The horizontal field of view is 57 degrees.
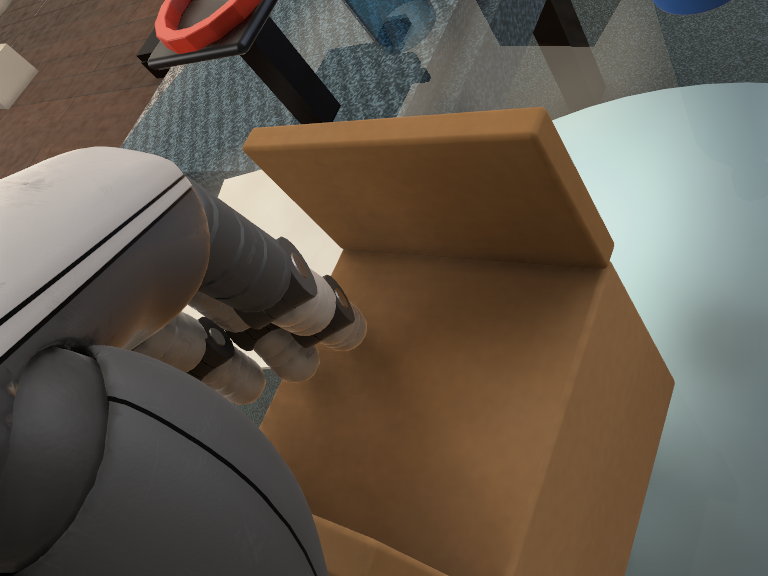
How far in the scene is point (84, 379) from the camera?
100 mm

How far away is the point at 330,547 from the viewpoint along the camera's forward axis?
0.17 metres

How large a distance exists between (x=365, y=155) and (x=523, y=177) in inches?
2.28

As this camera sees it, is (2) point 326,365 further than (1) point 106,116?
No

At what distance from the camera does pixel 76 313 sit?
0.353 ft

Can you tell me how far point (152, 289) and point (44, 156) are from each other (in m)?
3.07

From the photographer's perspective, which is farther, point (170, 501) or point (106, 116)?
point (106, 116)

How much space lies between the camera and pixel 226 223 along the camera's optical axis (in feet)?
0.61

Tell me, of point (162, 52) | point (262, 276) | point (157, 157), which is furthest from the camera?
point (162, 52)

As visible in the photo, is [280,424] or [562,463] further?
[280,424]

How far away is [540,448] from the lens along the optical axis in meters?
0.23

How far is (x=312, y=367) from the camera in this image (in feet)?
0.94

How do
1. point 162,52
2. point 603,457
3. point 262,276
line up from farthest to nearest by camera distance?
1. point 162,52
2. point 603,457
3. point 262,276

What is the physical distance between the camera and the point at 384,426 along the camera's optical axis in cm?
27.2

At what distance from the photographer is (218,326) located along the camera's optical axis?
0.926ft

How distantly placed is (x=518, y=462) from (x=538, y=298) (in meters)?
0.06

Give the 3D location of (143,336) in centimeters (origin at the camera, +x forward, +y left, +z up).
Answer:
(14.8, 5.0, -1.0)

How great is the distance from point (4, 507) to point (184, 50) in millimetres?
462

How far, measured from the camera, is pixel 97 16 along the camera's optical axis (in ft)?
11.23

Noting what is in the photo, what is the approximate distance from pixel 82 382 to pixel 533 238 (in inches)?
7.36

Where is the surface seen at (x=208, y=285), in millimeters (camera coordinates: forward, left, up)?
(194, 48, 1)

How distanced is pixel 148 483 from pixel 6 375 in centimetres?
2.3

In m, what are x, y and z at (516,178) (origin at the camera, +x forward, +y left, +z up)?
(0.227, -0.042, 0.035)
